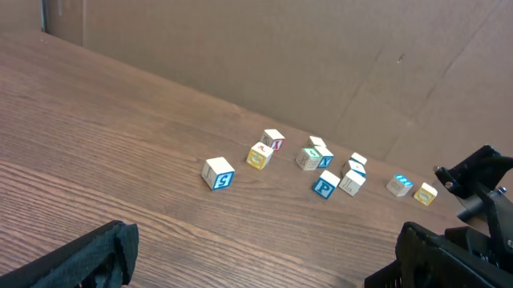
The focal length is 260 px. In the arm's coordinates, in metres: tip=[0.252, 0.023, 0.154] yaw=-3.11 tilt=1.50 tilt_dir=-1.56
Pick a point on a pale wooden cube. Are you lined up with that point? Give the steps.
Pale wooden cube: at (218, 172)
Where the gripper would land if lowered straight down: below the picture
Offset right in the picture: about -0.004 m
Offset up in the picture: about 0.211 m
Picture right, in the arm's axes = (cos(yaw), sin(yaw)) = (cos(-3.11), sin(-3.11)) = (-1.000, -0.032)
Picture up, in the arm's axes = (-sin(yaw), cos(yaw)) = (0.032, -1.000)
Move = offset right * picture right + offset up * picture up = -0.004 * (-1.000, -0.032) + 0.211 * (0.032, -1.000) = (0.011, -0.211) m
Goal = tip + move = (0.252, 0.023) + (0.011, -0.211) = (0.263, -0.188) m
Distance to move = sqrt(0.011^2 + (-0.211)^2) = 0.211 m
Lined up (within 0.02 m)? 0.211 >= 0.02, so no
